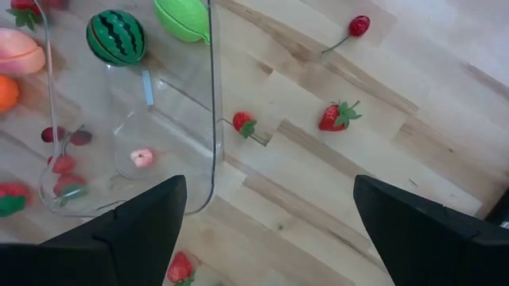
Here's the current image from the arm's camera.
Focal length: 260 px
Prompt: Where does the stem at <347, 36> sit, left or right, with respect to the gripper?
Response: Right.

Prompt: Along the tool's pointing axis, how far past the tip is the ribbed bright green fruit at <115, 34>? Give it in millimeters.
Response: 202 millimeters.

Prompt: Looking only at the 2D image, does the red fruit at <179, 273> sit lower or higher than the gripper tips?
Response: Lower.

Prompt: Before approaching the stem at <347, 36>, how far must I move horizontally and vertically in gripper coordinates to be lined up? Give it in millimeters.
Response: Right: 104 millimeters and up: 65 millimeters.

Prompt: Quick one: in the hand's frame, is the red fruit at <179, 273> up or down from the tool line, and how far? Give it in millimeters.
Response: Down: 211 millimeters.

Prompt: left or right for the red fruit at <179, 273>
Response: Left.

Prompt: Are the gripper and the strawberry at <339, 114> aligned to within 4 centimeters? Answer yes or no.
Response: No.

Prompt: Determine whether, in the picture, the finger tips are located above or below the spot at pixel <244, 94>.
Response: Below.

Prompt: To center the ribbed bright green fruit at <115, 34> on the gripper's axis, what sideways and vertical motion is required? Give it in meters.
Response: Left: 0.159 meters and up: 0.067 meters.

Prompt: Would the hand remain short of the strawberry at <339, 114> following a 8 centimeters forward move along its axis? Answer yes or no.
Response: Yes.

